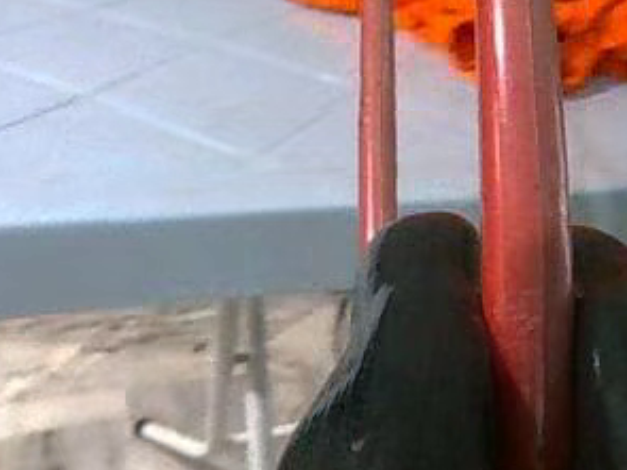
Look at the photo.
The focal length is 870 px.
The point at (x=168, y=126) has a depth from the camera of 15.9 inches.
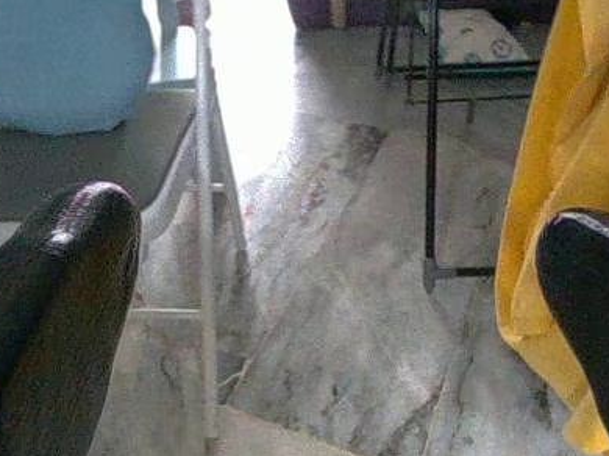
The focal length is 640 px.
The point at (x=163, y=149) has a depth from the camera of 33.5 inches.
